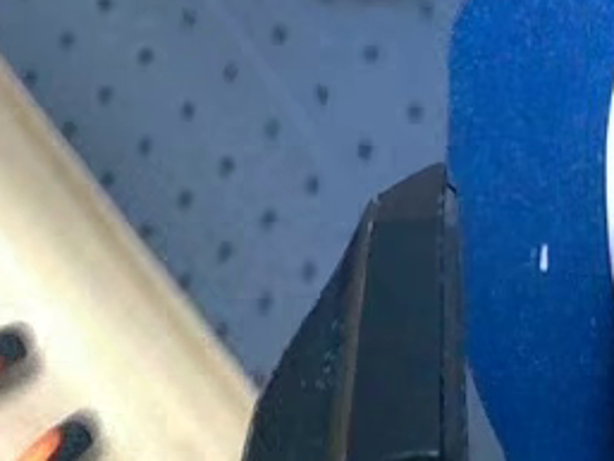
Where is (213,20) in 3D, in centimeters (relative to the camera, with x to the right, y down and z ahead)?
(-2.9, -6.7, 30.1)

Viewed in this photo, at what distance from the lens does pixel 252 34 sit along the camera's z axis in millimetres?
296

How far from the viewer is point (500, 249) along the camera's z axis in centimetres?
9.5

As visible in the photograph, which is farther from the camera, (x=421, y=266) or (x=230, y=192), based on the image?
(x=230, y=192)

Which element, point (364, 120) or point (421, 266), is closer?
point (421, 266)

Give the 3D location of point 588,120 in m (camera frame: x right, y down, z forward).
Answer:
(0.029, -0.011, 0.093)

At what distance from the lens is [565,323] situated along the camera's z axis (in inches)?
3.68

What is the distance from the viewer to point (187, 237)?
33.7cm

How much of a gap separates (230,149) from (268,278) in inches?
1.81

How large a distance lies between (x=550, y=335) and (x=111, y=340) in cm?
26.2

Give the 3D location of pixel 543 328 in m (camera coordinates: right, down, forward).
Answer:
(0.024, 0.010, 0.094)

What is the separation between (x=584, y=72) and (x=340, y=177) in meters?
0.210

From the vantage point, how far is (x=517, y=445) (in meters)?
0.096

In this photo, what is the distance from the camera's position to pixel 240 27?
297 mm

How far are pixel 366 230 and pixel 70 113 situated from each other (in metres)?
0.274

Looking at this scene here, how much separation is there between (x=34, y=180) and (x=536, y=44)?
11.11 inches

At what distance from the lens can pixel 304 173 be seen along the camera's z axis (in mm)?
308

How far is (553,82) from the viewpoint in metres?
0.094

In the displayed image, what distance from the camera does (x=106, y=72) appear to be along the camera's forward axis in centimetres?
32.7
